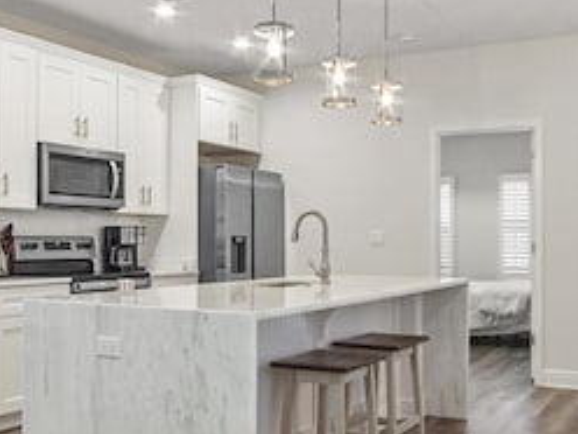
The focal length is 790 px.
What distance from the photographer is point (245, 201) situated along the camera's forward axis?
632cm

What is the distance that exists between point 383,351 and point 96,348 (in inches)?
56.0

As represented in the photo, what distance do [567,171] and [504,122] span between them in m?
0.60

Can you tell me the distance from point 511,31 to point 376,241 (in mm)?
1965

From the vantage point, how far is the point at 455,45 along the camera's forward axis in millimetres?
5989

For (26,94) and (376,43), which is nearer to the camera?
(26,94)

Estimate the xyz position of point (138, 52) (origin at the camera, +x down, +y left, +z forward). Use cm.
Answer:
(-131, 119, 632)

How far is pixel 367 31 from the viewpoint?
562 centimetres

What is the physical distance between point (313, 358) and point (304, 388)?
0.49 metres

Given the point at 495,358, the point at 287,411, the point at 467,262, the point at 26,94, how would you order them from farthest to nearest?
1. the point at 467,262
2. the point at 495,358
3. the point at 26,94
4. the point at 287,411

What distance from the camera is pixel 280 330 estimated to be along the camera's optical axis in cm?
347

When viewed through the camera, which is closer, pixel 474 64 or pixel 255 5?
pixel 255 5

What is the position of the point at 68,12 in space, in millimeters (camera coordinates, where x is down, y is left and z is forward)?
(-1333, 1429, 5197)

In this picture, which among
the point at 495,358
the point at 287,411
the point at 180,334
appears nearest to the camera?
the point at 180,334

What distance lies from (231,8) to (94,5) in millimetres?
864

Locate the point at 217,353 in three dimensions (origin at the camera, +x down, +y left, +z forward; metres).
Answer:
(0.44, 0.23, 2.56)

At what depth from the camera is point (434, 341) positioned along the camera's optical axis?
4.83 m

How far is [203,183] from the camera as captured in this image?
6160 millimetres

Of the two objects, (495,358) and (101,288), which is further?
(495,358)

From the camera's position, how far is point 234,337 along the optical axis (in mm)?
2532

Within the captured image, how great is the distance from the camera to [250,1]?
491 centimetres

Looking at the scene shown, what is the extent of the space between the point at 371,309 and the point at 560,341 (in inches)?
79.2

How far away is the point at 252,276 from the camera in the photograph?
20.6ft
